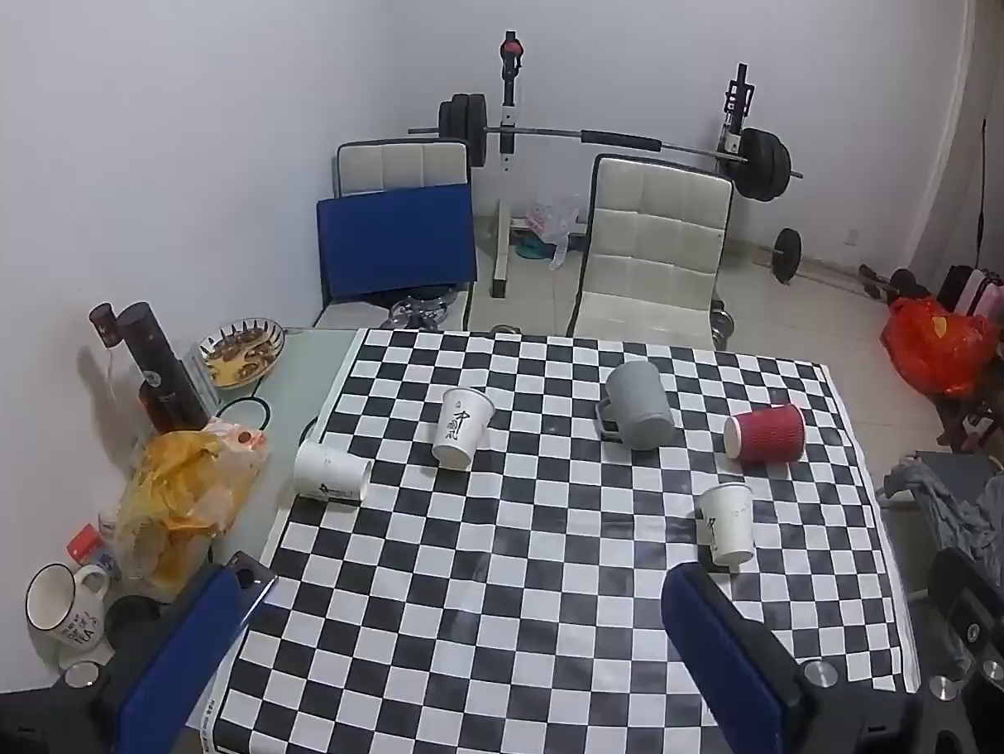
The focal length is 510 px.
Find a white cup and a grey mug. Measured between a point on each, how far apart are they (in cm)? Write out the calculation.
White cup: pixel (331, 471), depth ≈ 59.8 cm
Grey mug: pixel (638, 404), depth ≈ 63.3 cm
Offset in the image plane ≈ 39.7 cm
Depth offset = 63.3 - 59.8 = 3.5 cm
Total distance = sqrt(offset in the image plane^2 + depth offset^2) = sqrt(39.7^2 + 3.5^2) = 39.9 cm
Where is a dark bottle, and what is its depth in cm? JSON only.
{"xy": [157, 368], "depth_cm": 56.7}
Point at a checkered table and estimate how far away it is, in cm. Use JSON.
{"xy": [531, 684], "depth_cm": 46.9}
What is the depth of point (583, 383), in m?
0.752
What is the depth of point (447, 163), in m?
1.327
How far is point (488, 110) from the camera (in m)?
1.991
